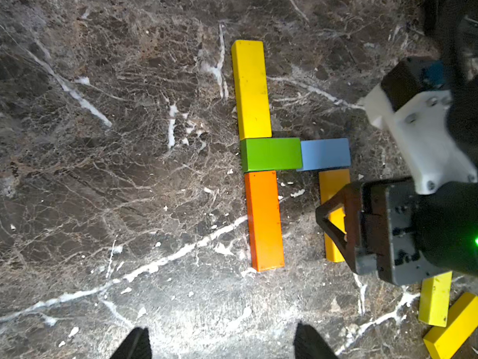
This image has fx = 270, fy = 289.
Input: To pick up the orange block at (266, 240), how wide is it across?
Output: Roughly 0.03 metres
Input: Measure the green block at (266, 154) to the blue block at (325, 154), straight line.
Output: Roughly 0.07 metres
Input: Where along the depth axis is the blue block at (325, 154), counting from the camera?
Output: Roughly 0.28 metres
